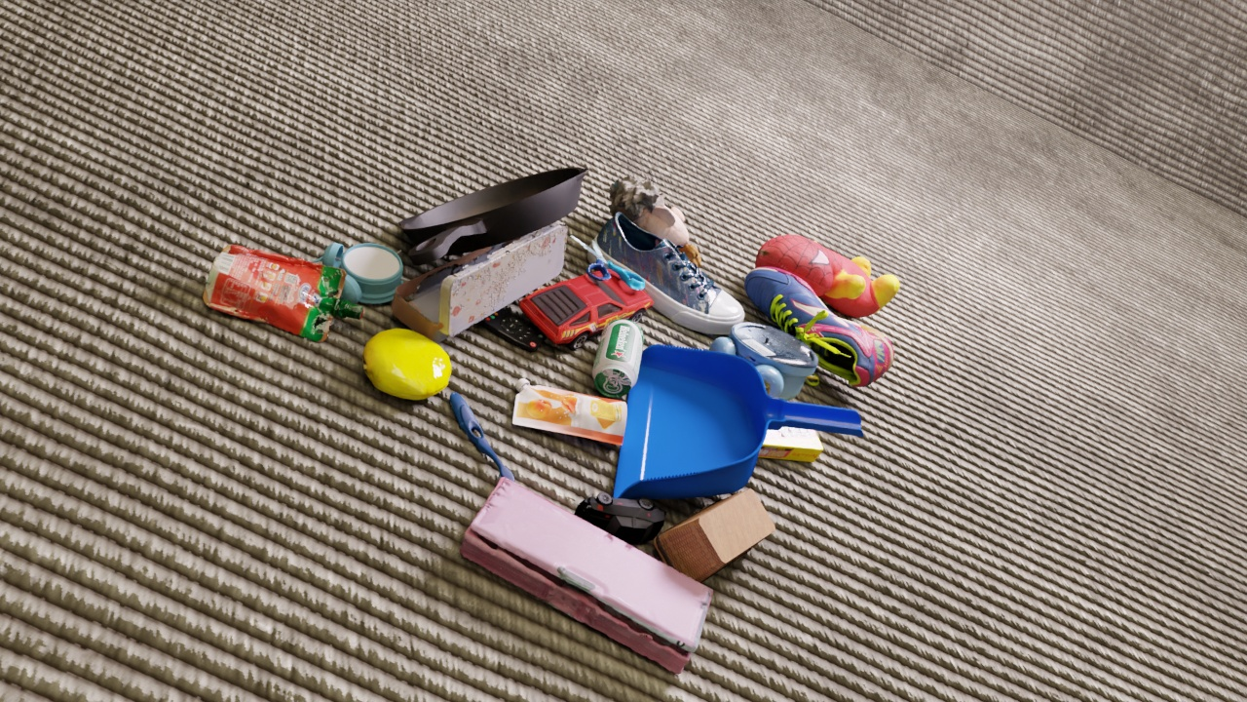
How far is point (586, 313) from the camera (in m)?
1.09
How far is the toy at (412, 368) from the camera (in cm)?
93.3
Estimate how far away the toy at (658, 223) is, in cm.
126.9
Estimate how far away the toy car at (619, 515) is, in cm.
87.9
